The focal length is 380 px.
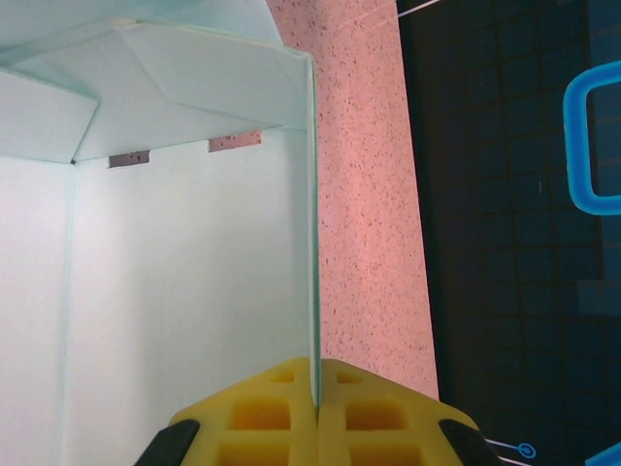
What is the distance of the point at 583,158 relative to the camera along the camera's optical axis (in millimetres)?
350

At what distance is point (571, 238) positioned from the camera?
367mm

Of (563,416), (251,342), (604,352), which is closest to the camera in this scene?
(251,342)

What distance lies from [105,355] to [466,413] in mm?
449

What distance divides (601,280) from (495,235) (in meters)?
0.102

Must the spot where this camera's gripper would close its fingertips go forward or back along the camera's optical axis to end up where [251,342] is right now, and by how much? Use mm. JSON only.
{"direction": "forward", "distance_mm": 26}

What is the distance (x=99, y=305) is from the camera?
0.460 ft

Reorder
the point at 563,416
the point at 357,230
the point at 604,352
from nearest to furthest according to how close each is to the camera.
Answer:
the point at 357,230 < the point at 604,352 < the point at 563,416

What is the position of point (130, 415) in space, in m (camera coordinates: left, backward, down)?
(0.065, -0.135, 0.064)

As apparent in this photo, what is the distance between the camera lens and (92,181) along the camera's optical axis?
14.1 cm

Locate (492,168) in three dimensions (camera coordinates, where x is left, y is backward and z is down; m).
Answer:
(-0.191, -0.400, -0.072)

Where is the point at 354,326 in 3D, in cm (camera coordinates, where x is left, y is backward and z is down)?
(-3.5, -31.2, 7.4)

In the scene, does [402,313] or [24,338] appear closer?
[24,338]

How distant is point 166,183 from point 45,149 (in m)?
0.043

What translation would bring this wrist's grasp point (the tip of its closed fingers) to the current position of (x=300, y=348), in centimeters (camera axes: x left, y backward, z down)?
(0.5, -1.9, -0.2)

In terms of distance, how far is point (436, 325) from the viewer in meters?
0.462

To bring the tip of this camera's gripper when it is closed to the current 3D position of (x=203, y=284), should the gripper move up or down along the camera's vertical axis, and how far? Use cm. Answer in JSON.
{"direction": "up", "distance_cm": 1.8}

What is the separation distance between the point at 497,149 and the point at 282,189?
353 mm

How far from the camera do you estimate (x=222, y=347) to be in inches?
4.87

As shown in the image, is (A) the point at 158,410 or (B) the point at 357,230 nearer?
(A) the point at 158,410

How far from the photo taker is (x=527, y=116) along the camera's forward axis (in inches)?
14.66

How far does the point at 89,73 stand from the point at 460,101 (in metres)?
0.391

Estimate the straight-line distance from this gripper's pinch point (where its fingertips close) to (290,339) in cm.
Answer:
2.2

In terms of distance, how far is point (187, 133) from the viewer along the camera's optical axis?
12.5 centimetres

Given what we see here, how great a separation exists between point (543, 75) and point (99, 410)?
1.414 feet

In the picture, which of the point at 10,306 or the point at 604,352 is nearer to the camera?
the point at 10,306

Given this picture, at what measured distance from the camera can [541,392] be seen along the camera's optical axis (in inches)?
15.89
